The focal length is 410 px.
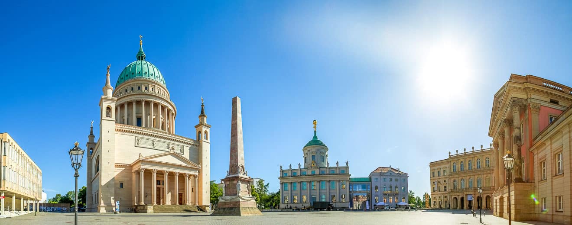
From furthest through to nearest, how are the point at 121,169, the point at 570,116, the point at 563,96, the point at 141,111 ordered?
the point at 141,111, the point at 121,169, the point at 563,96, the point at 570,116

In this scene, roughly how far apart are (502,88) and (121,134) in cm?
5322

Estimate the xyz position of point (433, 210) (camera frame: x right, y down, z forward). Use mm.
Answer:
(28647, 19028, 79500)

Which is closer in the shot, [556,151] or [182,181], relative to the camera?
[556,151]

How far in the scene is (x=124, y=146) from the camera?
63.6 metres

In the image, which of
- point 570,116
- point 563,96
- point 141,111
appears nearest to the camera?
point 570,116

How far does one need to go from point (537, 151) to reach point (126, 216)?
34.8m

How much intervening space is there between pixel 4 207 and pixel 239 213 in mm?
29667

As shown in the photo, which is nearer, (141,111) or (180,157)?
(180,157)

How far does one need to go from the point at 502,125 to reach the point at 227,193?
25.2m

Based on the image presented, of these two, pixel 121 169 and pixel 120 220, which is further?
pixel 121 169

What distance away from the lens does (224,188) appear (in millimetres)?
38938

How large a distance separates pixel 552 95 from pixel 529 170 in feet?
18.0

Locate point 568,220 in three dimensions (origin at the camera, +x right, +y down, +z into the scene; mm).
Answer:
(14598, 5582, 21078)

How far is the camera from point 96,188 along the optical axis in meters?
66.2

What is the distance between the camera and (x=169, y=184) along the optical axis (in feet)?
219

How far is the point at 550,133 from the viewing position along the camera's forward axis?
23.7 metres

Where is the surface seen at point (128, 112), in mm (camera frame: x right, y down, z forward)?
(-30273, 42, 78250)

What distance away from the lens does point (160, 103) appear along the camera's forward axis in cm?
7906

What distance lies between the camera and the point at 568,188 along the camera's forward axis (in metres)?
21.3

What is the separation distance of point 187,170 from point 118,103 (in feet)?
75.1

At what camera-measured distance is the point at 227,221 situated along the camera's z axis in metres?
27.5

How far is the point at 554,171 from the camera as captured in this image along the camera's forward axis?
23.9 meters
